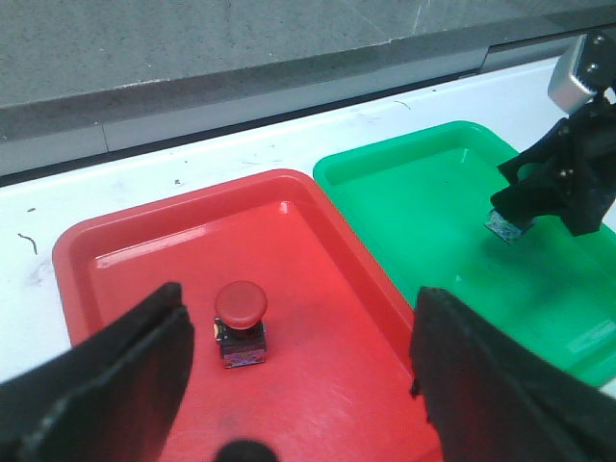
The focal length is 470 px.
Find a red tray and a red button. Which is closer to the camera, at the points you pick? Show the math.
Red tray: pixel (328, 398), depth ≈ 37.6 cm
Red button: pixel (241, 305), depth ≈ 34.1 cm
Comparison: 34.1 < 37.6
Answer: red button
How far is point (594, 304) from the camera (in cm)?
47.0
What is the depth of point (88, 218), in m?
0.486
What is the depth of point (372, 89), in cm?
68.9
